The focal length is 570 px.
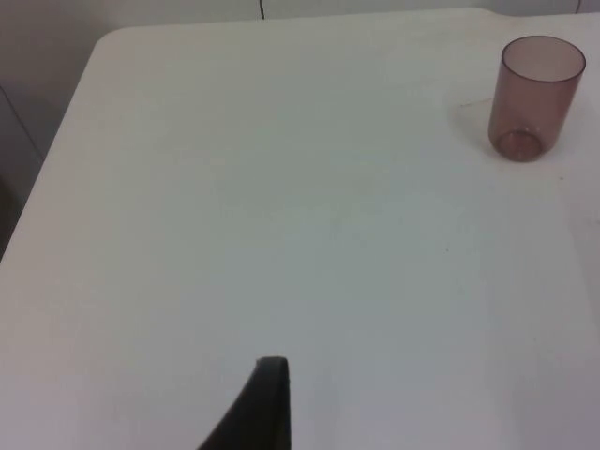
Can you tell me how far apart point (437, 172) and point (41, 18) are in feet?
1.879

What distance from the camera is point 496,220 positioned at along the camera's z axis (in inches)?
20.05

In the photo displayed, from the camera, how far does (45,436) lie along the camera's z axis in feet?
1.336

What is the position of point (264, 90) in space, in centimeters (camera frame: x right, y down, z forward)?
(-4.5, -16.6, 66.1)

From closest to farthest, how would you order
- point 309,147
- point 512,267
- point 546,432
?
point 546,432
point 512,267
point 309,147

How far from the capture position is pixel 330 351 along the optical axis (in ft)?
1.430

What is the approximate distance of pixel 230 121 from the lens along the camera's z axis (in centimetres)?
62.7

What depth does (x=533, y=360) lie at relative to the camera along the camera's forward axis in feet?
1.380

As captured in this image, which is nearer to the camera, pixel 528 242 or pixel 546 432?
pixel 546 432

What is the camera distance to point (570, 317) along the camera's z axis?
1.451ft

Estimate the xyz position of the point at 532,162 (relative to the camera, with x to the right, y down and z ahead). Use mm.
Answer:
(219, -70, 554)

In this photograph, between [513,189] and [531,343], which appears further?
[513,189]

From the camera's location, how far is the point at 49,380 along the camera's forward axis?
0.436 metres

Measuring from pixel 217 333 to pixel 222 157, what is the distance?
208 millimetres

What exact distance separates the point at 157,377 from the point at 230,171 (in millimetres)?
226

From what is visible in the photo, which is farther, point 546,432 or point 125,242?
point 125,242

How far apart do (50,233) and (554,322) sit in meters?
0.439

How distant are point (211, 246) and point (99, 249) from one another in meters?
0.100

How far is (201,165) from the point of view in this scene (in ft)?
1.913

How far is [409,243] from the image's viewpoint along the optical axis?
1.637 ft

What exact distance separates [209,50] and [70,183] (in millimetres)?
258

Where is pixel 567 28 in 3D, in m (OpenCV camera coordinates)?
(0.319, -0.250, 0.700)

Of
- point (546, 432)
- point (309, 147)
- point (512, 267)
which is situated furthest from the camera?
point (309, 147)
